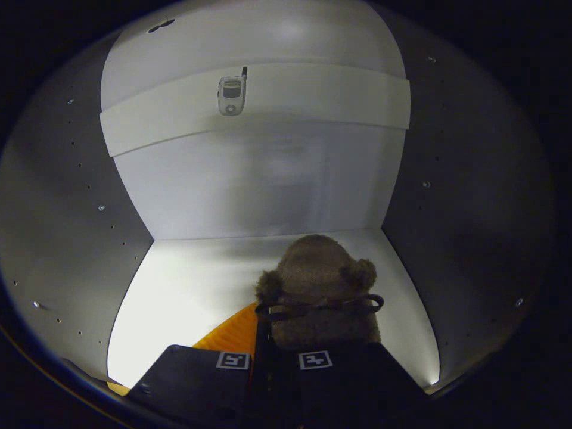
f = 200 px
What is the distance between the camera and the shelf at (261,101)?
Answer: 15.2 centimetres
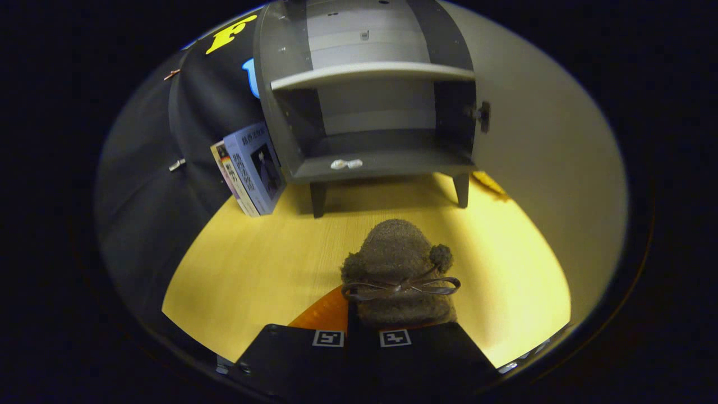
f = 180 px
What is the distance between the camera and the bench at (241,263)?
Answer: 29.4 centimetres
